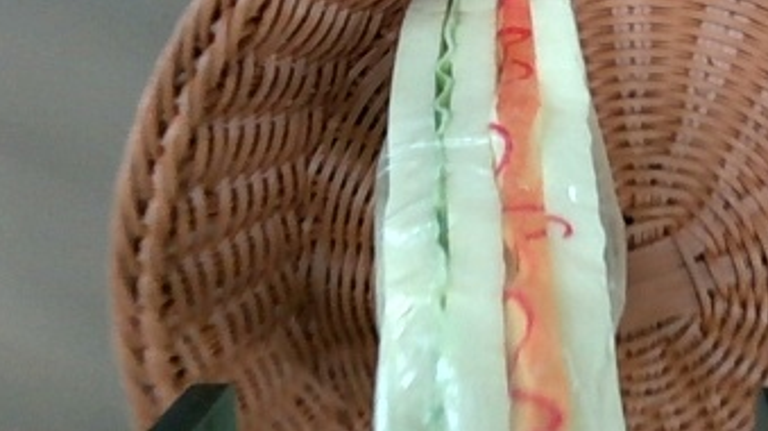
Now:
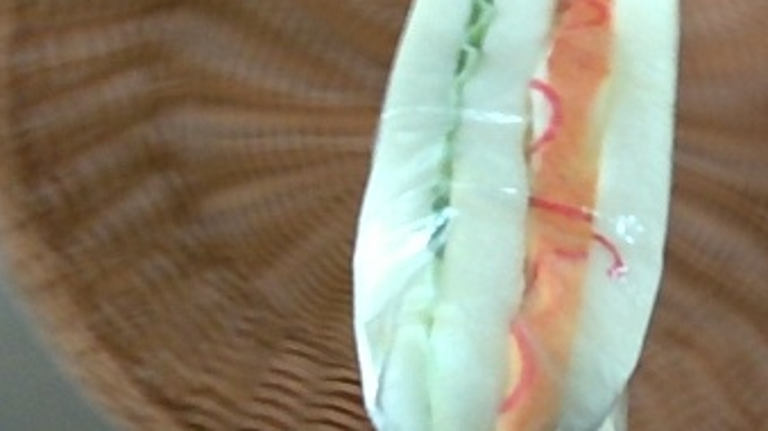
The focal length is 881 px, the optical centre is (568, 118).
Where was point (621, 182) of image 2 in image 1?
moved
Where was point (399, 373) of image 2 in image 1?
moved
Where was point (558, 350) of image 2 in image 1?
moved
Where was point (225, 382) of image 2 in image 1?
out of view
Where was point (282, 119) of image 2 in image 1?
hidden
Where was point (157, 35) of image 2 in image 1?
[315, 177]
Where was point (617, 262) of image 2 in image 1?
moved
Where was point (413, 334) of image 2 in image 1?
moved
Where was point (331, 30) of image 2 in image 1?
hidden
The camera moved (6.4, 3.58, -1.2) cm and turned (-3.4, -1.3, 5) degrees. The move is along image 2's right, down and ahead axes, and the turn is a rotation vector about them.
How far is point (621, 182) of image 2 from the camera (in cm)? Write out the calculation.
Same point in image 1: it moved, so can't triangulate
Estimated depth ≈ 13.2 cm
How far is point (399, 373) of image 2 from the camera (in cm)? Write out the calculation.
Same point in image 1: it moved, so can't triangulate
Estimated depth ≈ 11.8 cm
